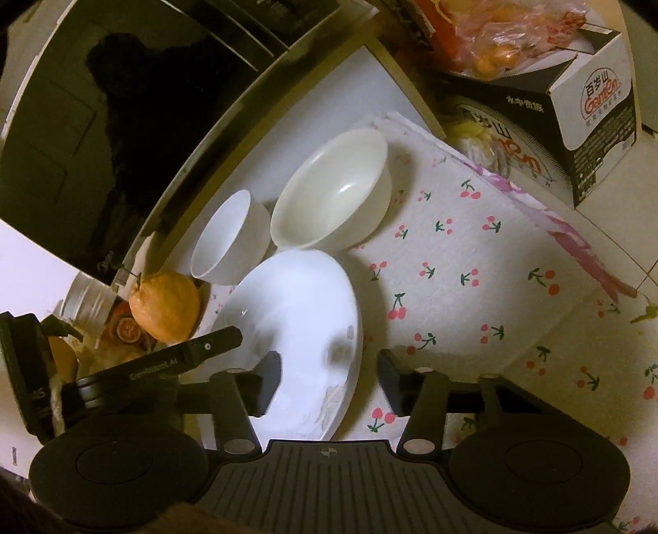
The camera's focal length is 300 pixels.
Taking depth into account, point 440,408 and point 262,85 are 14.7 inches apart.
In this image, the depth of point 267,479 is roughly 1.9 inches.
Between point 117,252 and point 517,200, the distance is 16.7 inches.
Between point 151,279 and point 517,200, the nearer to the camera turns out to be point 517,200.
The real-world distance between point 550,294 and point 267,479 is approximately 5.6 inches.
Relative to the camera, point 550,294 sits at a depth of 4.8 inches.
